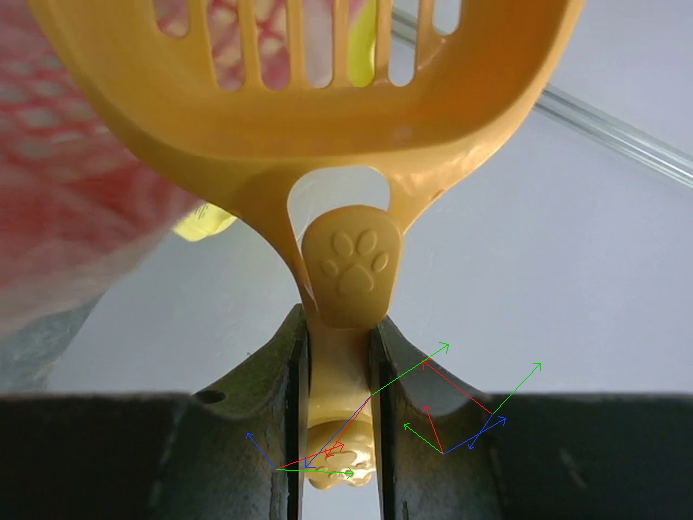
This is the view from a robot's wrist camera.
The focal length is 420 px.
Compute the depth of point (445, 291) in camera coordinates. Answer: 59.4 centimeters.
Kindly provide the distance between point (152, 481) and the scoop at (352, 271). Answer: 7.5 centimeters.
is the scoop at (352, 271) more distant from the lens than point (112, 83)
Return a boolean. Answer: True
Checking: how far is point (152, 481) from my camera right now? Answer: 3.1 centimeters.
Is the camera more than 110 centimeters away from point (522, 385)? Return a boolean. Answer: False
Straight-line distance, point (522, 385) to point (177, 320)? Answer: 47.7 centimeters.
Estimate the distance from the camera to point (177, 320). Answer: 57.1 centimeters.
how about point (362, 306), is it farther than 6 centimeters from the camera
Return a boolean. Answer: True
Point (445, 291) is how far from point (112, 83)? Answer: 55.3 centimeters.
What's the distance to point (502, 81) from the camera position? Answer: 9.6 centimeters.
